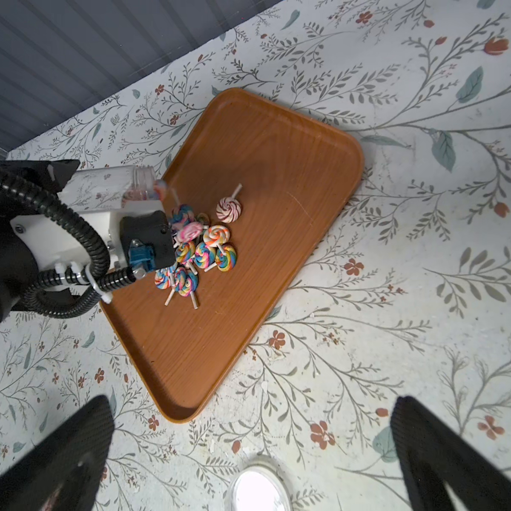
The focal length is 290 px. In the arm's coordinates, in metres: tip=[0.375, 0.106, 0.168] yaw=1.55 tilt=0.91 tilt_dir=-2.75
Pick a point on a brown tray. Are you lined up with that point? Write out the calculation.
Brown tray: pixel (259, 177)
Where the gripper would land if lowered straight down: (347, 384)
Offset right in the image ~ -0.072 m
Offset up in the image ~ 0.189 m
Image right, in the arm's axes = (cos(yaw), sin(yaw)) = (cos(1.55), sin(1.55)) = (0.021, 1.000)
Image up, in the arm's axes = (-sin(yaw), cos(yaw)) = (-1.000, 0.021)
Move = offset right * image right + offset up * image up = -0.072 * (0.021, 1.000) + 0.189 * (-1.000, 0.021) = (-0.191, -0.068) m
Target = tip + move = (0.375, 0.106) + (-0.191, -0.068) = (0.184, 0.038) m
Length of the move = sqrt((-0.191)**2 + (-0.068)**2) = 0.203 m
Lined up (within 0.02 m)? 0.203 >= 0.02, so no
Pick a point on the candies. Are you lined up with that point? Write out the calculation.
Candies: pixel (201, 247)
Where the gripper would land if lowered straight down: (347, 384)
Offset right in the image ~ -0.137 m
Offset up in the image ~ 0.122 m
Image right, in the arm's axes = (cos(yaw), sin(yaw)) = (cos(1.55), sin(1.55)) = (0.021, 1.000)
Image up, in the arm's axes = (-sin(yaw), cos(yaw)) = (-1.000, 0.021)
Move = offset right * image right + offset up * image up = -0.137 * (0.021, 1.000) + 0.122 * (-1.000, 0.021) = (-0.125, -0.134) m
Target = tip + move = (0.375, 0.106) + (-0.125, -0.134) = (0.250, -0.028) m
Length of the move = sqrt((-0.125)**2 + (-0.134)**2) = 0.183 m
Lined up (within 0.02 m)? 0.183 >= 0.02, so no
